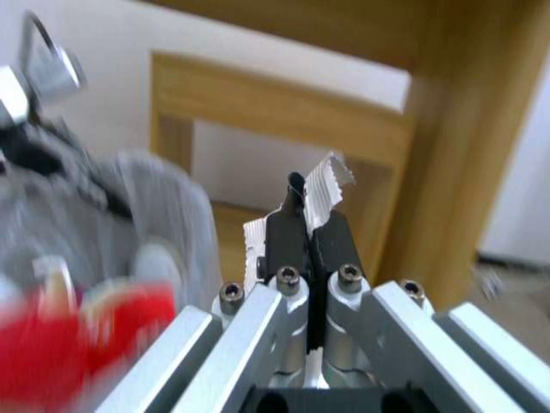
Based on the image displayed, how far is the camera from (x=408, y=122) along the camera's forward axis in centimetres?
56.6

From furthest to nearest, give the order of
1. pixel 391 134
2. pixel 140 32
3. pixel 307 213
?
pixel 140 32
pixel 391 134
pixel 307 213

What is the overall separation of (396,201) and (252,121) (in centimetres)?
36.8

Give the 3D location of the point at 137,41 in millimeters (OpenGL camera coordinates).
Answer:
(-467, 422, -933)

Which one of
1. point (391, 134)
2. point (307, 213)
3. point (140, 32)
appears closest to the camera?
point (307, 213)

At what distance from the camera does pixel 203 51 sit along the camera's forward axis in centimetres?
92.9

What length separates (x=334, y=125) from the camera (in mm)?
572

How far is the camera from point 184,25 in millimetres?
903

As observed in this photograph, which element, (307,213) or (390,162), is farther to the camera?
(390,162)

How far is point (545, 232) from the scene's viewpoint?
4.025ft

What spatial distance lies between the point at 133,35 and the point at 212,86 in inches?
22.65

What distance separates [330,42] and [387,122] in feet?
0.619

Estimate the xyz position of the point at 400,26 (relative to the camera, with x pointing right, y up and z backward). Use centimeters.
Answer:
(27.4, 29.7, -60.1)

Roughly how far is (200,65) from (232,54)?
0.447 meters

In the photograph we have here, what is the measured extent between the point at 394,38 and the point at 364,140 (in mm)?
197

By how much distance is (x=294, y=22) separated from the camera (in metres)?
0.604

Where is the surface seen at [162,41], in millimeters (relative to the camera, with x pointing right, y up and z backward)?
(-383, 422, -933)

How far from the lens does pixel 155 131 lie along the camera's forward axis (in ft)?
1.777

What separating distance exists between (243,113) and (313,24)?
0.723 ft

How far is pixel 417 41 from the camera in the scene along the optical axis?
2.001ft

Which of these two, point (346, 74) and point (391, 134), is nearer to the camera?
point (391, 134)

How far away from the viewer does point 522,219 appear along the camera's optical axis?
1190 mm

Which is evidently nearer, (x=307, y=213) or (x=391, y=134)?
(x=307, y=213)
